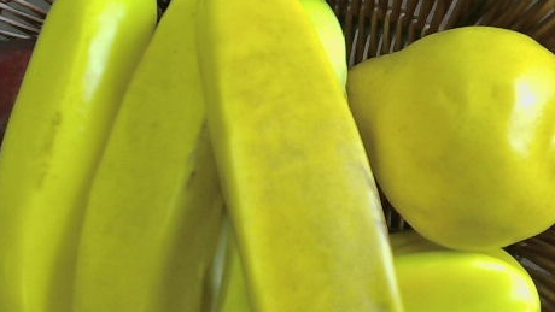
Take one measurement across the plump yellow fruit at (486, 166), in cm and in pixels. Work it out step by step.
Physical size: about 7.3 cm
Endpoints: (440, 32), (513, 242)
Size in pixels = sqrt((513 - 440)^2 + (242 - 32)^2) = 222 px
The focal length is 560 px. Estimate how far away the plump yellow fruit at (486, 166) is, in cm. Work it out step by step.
Depth = focal length * physical size / size in pixels = 560 * 7.3 / 222 = 18.4 cm
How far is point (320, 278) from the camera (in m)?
0.113
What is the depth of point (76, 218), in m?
0.181
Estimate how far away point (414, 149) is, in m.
0.179
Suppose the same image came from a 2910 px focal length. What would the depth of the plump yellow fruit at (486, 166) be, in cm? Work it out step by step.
Depth = focal length * physical size / size in pixels = 2910 * 7.3 / 222 = 95.7 cm
